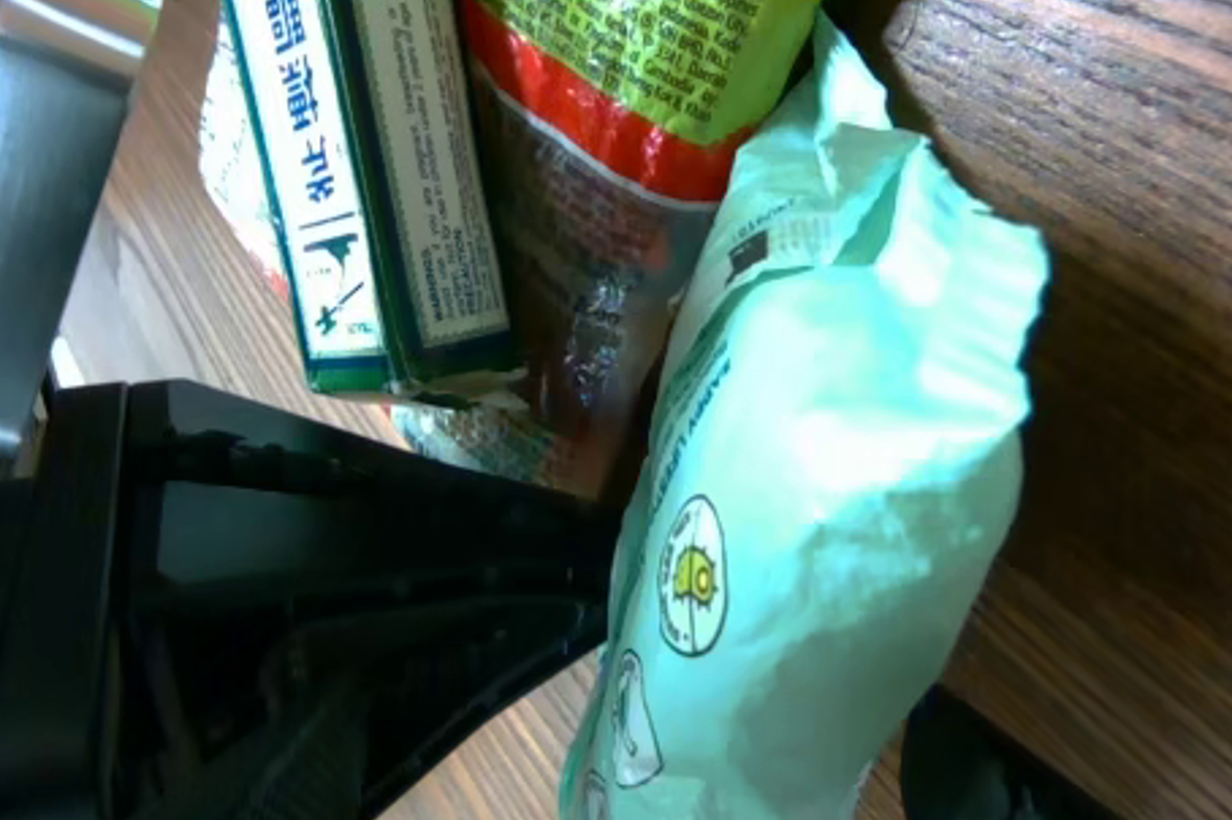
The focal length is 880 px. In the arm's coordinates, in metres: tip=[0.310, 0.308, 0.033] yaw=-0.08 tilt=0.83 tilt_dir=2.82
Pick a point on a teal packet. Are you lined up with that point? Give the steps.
Teal packet: at (831, 476)
Spot straight below the gripper: (630, 725)
Error right in the picture ~ 0.022 m
Error up in the picture ~ 0.033 m
Picture right, in the arm's axes = (cos(yaw), sin(yaw)) = (cos(-0.08), sin(-0.08)) = (0.997, -0.080)
Picture up, in the arm's axes = (-sin(yaw), cos(yaw)) = (0.080, 0.997)
Move = error right * picture right + error up * picture up = 0.022 * (0.997, -0.080) + 0.033 * (0.080, 0.997) = (0.025, 0.031) m
New position = tip + move = (0.310, 0.308) + (0.025, 0.031) = (0.335, 0.339) m
Length of the move = sqrt(0.025**2 + 0.031**2) = 0.040 m
Lined up (within 0.02 m)? 0.040 >= 0.02, so no
